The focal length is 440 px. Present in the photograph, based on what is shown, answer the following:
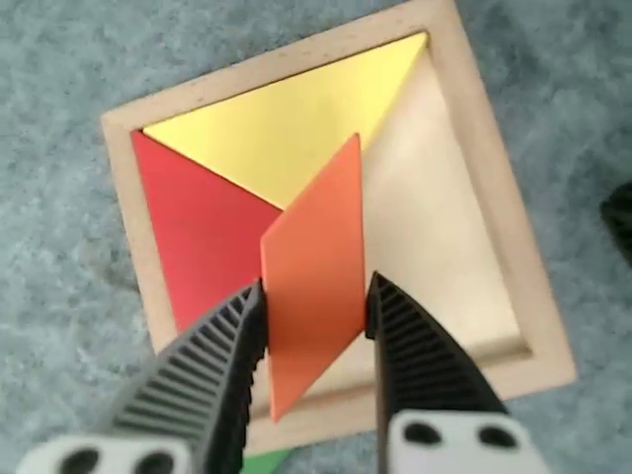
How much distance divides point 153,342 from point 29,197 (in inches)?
2.96

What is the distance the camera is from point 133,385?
8.6 cm

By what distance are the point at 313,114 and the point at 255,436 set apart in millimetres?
107

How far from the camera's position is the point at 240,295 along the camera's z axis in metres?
0.11

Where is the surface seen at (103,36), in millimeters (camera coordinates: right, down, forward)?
(-79, -76, 168)

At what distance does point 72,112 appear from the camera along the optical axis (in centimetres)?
16.8

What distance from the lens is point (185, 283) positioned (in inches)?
5.92

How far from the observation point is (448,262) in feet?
0.49

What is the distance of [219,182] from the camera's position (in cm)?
15.1

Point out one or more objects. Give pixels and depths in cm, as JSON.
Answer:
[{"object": "orange parallelogram", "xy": [311, 276], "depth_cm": 11.8}, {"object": "red triangle", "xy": [202, 237], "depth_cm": 15.1}, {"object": "yellow triangle", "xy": [267, 138], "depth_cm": 15.1}, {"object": "square wooden tray", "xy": [296, 57], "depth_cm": 15.5}]

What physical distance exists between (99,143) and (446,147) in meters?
0.12

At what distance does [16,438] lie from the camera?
0.17m

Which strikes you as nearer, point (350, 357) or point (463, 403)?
point (463, 403)

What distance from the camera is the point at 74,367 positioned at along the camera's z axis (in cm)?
16.4

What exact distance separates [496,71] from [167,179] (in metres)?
0.12

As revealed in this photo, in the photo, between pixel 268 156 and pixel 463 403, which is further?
pixel 268 156

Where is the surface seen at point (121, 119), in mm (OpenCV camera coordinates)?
(-68, -42, 159)
